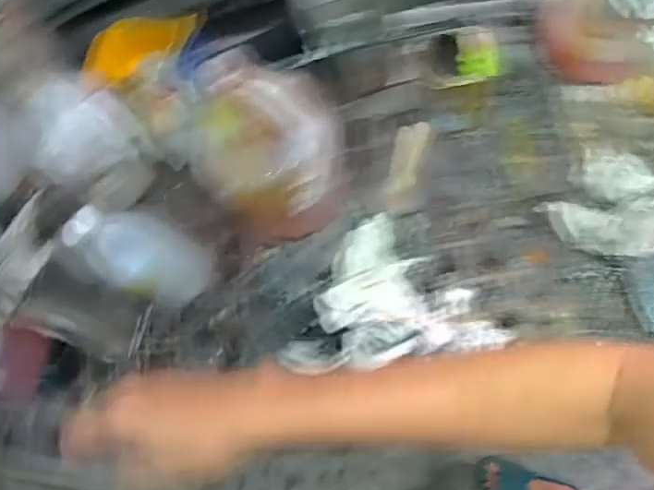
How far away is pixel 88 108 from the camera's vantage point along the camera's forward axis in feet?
2.23

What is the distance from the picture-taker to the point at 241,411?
0.32 meters

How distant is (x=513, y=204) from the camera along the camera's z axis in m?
0.75

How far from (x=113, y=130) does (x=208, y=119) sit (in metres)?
0.21

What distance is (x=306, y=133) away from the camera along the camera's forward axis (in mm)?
635

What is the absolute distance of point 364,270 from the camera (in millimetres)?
698

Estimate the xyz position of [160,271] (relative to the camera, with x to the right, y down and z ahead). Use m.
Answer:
(-0.236, 0.040, 0.770)

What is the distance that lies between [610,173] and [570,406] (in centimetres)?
53.5

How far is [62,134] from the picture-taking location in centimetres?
67.9

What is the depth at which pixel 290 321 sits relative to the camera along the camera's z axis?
2.460 feet

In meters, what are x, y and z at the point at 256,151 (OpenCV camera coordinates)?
(-0.081, -0.102, 0.630)

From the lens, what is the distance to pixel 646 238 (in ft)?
2.18

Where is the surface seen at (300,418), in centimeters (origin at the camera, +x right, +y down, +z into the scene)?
(-2.0, 9.7, 31.2)

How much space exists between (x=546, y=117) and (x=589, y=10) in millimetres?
216

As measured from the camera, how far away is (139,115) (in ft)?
2.37
